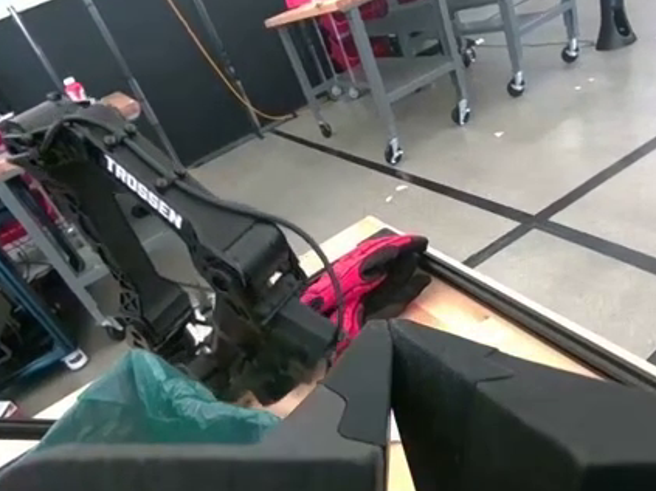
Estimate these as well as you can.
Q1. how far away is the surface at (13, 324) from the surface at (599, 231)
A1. approx. 2.82 m

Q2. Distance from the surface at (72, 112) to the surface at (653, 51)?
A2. approx. 3.72 m

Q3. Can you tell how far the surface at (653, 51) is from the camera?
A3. approx. 3.16 m

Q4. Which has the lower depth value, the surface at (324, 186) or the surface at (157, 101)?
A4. the surface at (324, 186)

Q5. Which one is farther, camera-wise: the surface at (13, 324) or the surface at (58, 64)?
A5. the surface at (58, 64)

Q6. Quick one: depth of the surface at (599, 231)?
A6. approx. 1.90 m

